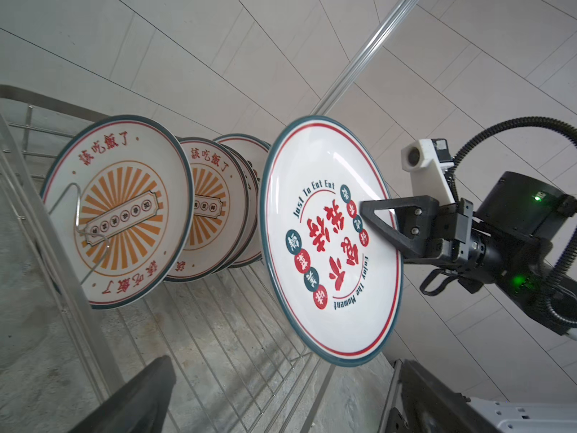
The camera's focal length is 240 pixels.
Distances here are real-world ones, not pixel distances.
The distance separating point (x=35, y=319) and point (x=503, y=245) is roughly 19.5in.
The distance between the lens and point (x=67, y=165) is 10.3in.
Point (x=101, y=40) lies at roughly 16.8in from the camera.
